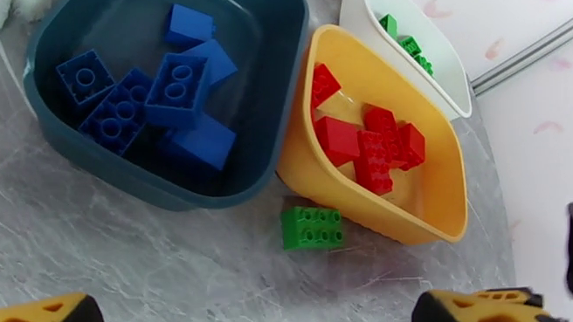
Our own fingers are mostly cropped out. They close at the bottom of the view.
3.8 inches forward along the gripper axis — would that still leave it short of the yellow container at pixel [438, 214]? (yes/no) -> yes
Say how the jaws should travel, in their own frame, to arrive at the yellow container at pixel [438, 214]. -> 0.203 meters right, 0.165 meters down, 0.232 meters forward
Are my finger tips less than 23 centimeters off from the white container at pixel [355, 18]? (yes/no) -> no
